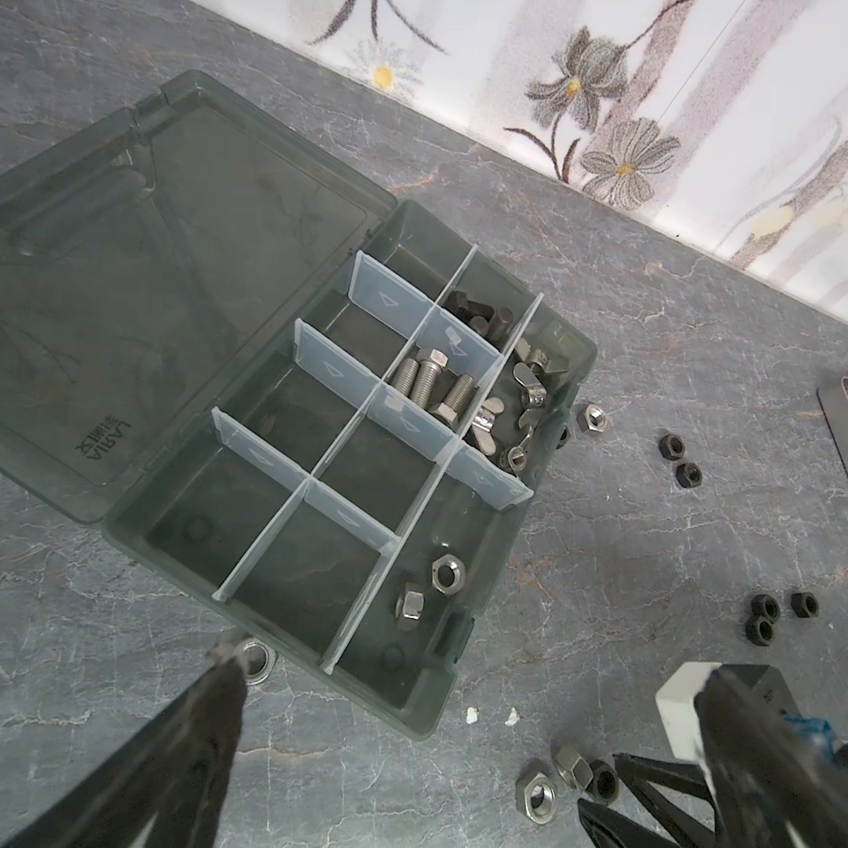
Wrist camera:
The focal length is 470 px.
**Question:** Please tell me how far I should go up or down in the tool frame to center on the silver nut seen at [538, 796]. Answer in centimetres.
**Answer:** 25 cm down

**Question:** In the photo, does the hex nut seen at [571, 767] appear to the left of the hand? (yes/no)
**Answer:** No

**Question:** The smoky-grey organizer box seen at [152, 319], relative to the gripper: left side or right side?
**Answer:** Left

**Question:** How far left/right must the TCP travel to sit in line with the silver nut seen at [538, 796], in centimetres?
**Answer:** 5 cm to the right

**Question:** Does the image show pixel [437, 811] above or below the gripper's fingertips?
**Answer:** Below

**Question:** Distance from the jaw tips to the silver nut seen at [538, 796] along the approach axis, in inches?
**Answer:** 4 in

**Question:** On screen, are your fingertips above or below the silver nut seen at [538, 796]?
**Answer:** Above

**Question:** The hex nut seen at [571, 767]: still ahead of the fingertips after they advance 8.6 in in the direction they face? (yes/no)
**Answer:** No

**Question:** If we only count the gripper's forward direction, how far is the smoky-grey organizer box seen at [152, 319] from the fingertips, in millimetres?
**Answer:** 254 mm

